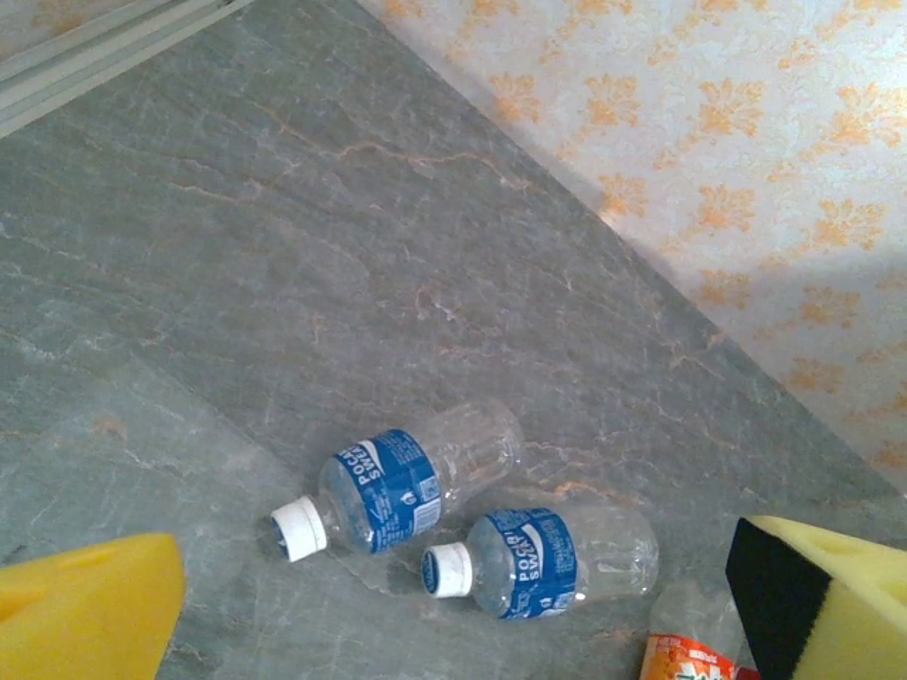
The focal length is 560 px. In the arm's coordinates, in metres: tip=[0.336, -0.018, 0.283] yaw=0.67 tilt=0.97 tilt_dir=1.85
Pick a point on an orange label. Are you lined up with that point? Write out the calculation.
Orange label: pixel (675, 658)
Where the gripper would land if lowered straight down: (226, 576)
Gap right in the picture ~ 0.292 m
Gap up in the picture ~ -0.052 m
Picture right, in the arm's axes = (cos(yaw), sin(yaw)) = (cos(0.67), sin(0.67)) = (0.784, 0.621)
Picture up, in the arm's axes = (-sin(yaw), cos(yaw)) = (-0.621, 0.784)
Move = gap right * picture right + gap up * picture up = 0.292 * (0.784, 0.621) + (-0.052) * (-0.621, 0.784) = (0.261, 0.141) m
Target = tip + move = (0.336, -0.018) + (0.261, 0.141) = (0.597, 0.123) m
Length of the move = sqrt(0.261**2 + 0.141**2) = 0.297 m
Lined up (within 0.02 m)? 0.297 >= 0.02, so no
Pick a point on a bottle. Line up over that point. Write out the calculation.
Bottle: pixel (386, 489)
Where the gripper would land if lowered straight down: (226, 576)
Gap right in the picture ~ 0.070 m
Gap up in the picture ~ 0.044 m
Picture right, in the arm's axes = (cos(yaw), sin(yaw)) = (cos(0.67), sin(0.67)) = (0.784, 0.621)
Picture up, in the arm's axes = (-sin(yaw), cos(yaw)) = (-0.621, 0.784)
Move = gap right * picture right + gap up * picture up = 0.070 * (0.784, 0.621) + 0.044 * (-0.621, 0.784) = (0.028, 0.078) m
Target = tip + move = (0.336, -0.018) + (0.028, 0.078) = (0.364, 0.060) m
Length of the move = sqrt(0.028**2 + 0.078**2) = 0.083 m
Lined up before the move (within 0.02 m)? 0.083 >= 0.02, so no
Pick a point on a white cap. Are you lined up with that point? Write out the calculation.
White cap: pixel (298, 520)
Where the gripper would land if lowered straight down: (226, 576)
Gap right in the picture ~ 0.027 m
Gap up in the picture ~ 0.028 m
Picture right, in the arm's axes = (cos(yaw), sin(yaw)) = (cos(0.67), sin(0.67)) = (0.784, 0.621)
Picture up, in the arm's axes = (-sin(yaw), cos(yaw)) = (-0.621, 0.784)
Move = gap right * picture right + gap up * picture up = 0.027 * (0.784, 0.621) + 0.028 * (-0.621, 0.784) = (0.004, 0.039) m
Target = tip + move = (0.336, -0.018) + (0.004, 0.039) = (0.340, 0.021) m
Length of the move = sqrt(0.004**2 + 0.039**2) = 0.039 m
Lined up (within 0.02 m)? 0.039 >= 0.02, so no
